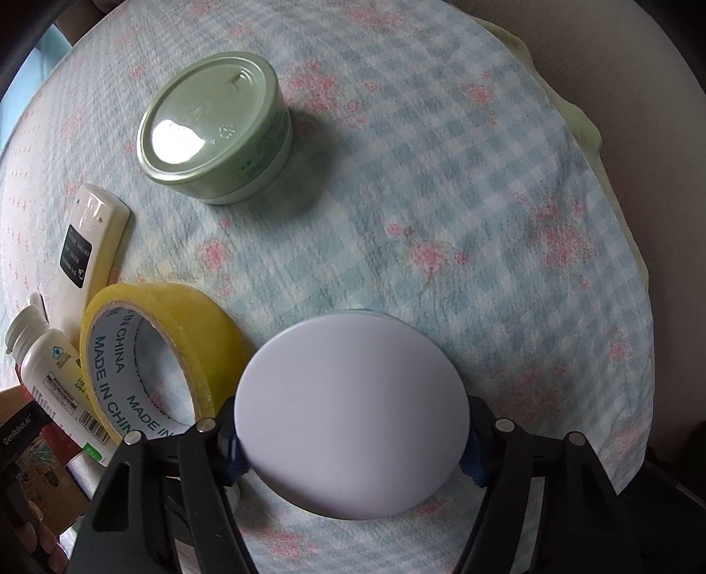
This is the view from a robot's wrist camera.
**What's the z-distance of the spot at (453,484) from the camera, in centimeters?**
11.8 centimeters

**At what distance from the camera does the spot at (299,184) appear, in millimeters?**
115 millimeters

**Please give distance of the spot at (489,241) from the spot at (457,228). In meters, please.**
0.018 meters

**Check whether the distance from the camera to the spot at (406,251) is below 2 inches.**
no

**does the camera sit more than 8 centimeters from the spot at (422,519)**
yes

